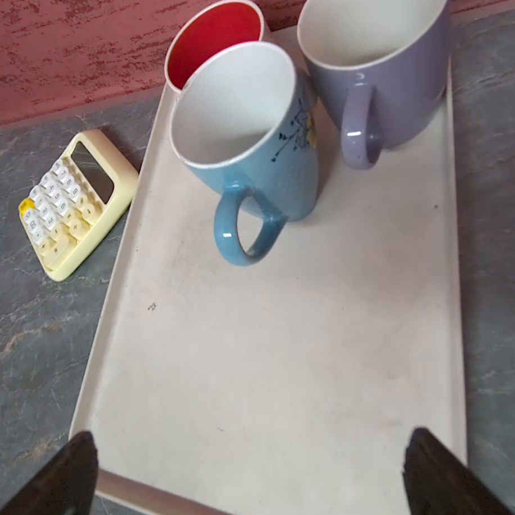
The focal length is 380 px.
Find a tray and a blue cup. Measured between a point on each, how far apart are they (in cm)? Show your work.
Tray: at (265, 378), depth ≈ 25.6 cm
Blue cup: at (242, 130), depth ≈ 26.1 cm
Difference in the image plane ≈ 15.9 cm
Depth difference = 26.1 - 25.6 = 0.5 cm
Straight-line distance = √(difference in the image plane² + depth difference²) = √(15.9² + 0.5²) = 15.9 cm
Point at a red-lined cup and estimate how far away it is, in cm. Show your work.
Position in the image: (231, 23)
Opposite edges: (164, 66), (260, 10)
Size in pixels = √((260 - 164)² + (66 - 10)²) = 111 px
Real size ≈ 8.2 cm
Depth = focal length · real size / size in pixels = 380 · 8.2 / 111 = 28.1 cm
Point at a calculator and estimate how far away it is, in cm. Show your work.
Position in the image: (78, 201)
Opposite edges: (35, 252), (119, 151)
Size in pixels = √((119 - 35)² + (252 - 151)²) = 131 px
Real size ≈ 12.7 cm
Depth = focal length · real size / size in pixels = 380 · 12.7 / 131 = 36.8 cm
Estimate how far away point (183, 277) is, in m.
0.32
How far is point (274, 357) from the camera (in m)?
0.26
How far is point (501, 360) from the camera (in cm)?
20.6
